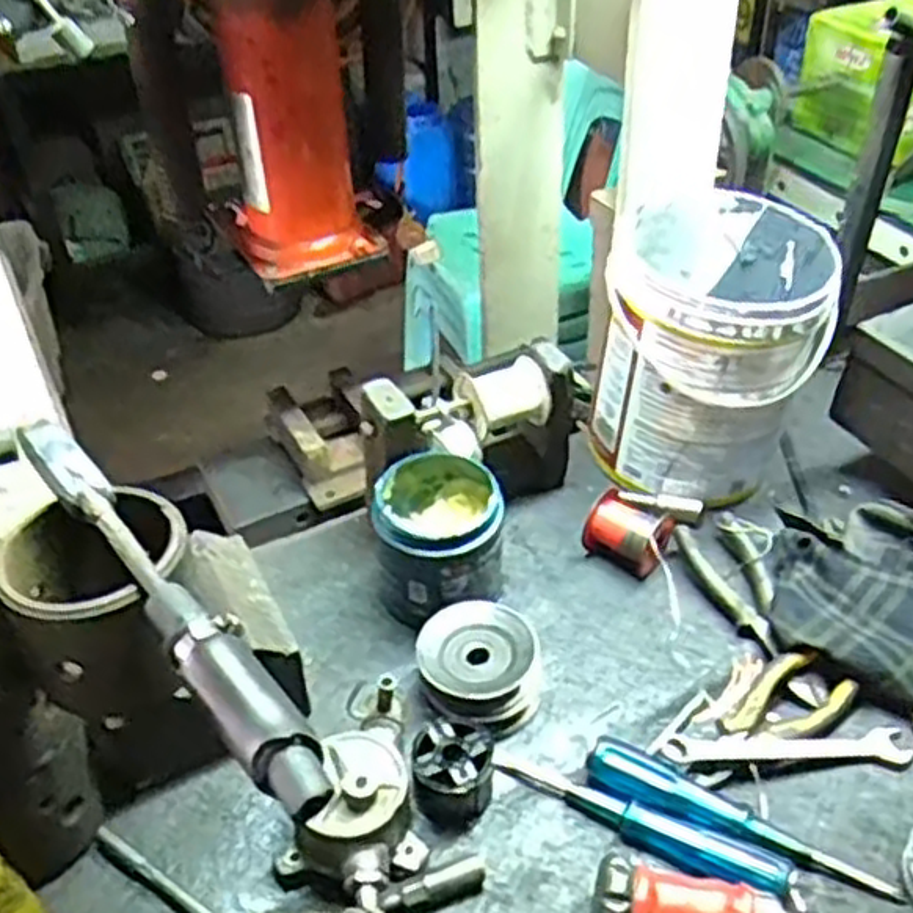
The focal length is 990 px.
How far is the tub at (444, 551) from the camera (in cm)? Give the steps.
Edges: (418, 453), (418, 628)
True size across the line of sight ~ 12.9 cm
Apparent size = 628 - 453 = 175 px
Depth = focal length * true size / apparent size = 990 * 12.9 / 175 = 73.0 cm
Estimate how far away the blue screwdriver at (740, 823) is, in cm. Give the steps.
Edges: (587, 755), (904, 901)
True size across the line of sight ~ 21.2 cm
Apparent size = sqrt((904 - 587)**2 + (901 - 755)**2) = 349 px
Depth = focal length * true size / apparent size = 990 * 21.2 / 349 = 60.1 cm
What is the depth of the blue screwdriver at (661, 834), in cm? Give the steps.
Edges: (496, 768), (795, 882)
True size across the line of sight ~ 19.6 cm
Apparent size = sqrt((795 - 496)**2 + (882 - 768)**2) = 320 px
Depth = focal length * true size / apparent size = 990 * 19.6 / 320 = 60.6 cm
